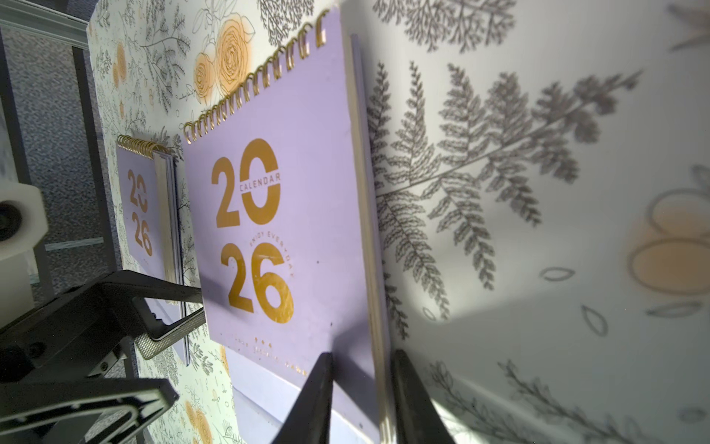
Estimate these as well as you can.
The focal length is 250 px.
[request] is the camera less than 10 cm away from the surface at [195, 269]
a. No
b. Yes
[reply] a.
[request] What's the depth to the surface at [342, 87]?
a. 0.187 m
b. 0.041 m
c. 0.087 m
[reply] c.
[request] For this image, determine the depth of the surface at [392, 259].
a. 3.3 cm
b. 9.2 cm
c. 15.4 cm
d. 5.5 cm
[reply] b.
